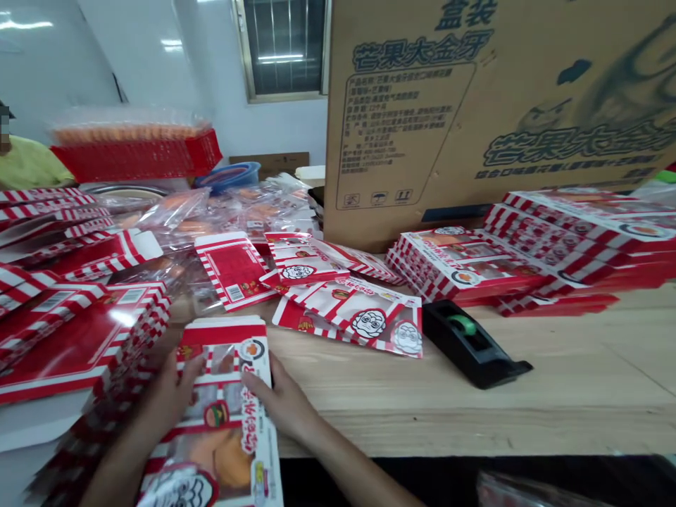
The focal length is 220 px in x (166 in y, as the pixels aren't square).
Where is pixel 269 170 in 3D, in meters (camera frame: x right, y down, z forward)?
(-0.591, -0.955, 1.828)

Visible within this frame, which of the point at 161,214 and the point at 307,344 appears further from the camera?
the point at 161,214

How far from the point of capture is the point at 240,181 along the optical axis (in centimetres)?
79.7

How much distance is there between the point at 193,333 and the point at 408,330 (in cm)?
34.1

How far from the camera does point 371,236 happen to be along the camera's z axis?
0.60m

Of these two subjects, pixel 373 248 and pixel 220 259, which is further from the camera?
pixel 373 248

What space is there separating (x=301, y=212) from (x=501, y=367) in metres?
0.63

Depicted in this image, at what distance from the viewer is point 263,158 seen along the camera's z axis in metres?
1.74

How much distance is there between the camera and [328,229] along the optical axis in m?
0.55

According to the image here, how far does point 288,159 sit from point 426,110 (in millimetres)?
1671

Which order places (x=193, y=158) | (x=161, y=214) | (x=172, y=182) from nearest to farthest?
(x=161, y=214), (x=193, y=158), (x=172, y=182)

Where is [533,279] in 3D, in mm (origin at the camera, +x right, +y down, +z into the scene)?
(299, 55, 447)

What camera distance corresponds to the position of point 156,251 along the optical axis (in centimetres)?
37.4

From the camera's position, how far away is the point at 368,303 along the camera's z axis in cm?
42.1

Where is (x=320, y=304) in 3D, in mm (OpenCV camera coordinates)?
(-33, 120, 401)

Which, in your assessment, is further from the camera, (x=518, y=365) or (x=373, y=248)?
(x=373, y=248)

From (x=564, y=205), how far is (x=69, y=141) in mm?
1143

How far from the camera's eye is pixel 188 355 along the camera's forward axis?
27.1 cm

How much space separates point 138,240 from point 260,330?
37.8 centimetres

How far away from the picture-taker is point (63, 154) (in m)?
0.48

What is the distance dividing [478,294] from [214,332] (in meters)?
0.44

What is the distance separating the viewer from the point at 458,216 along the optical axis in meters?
0.62

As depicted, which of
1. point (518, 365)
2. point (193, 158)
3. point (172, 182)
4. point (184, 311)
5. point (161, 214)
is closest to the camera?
point (518, 365)
